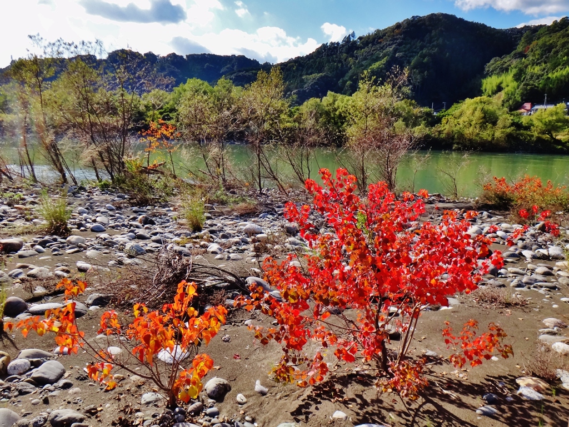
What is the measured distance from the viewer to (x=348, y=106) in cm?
1466

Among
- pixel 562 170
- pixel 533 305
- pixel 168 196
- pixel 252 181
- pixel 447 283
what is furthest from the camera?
pixel 562 170

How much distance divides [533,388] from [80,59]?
12.5 m

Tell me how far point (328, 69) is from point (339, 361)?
8251cm

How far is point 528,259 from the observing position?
5543mm

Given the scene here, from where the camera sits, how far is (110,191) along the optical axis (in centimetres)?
1003

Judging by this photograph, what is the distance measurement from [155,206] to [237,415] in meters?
7.38

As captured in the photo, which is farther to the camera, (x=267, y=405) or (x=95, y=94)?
(x=95, y=94)

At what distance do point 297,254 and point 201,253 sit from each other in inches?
56.7

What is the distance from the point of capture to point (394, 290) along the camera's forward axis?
2.02 metres

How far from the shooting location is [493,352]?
2.88 m

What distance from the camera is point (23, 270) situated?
12.5ft

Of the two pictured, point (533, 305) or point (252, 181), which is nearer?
point (533, 305)

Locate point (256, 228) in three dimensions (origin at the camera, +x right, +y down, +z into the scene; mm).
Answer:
(-535, 286, 6648)

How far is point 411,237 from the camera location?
2.55m

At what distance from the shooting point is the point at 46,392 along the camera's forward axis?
6.90 feet

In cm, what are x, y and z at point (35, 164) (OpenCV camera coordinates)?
(-1028, -204, 1443)

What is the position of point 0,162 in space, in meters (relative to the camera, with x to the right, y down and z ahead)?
(-8.80, -1.57, 10.83)

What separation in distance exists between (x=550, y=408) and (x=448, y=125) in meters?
39.8

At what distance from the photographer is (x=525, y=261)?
5.48 m

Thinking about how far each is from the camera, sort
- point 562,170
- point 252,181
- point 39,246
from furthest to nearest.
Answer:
point 562,170 > point 252,181 > point 39,246

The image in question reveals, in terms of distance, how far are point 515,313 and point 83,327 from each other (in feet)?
14.0
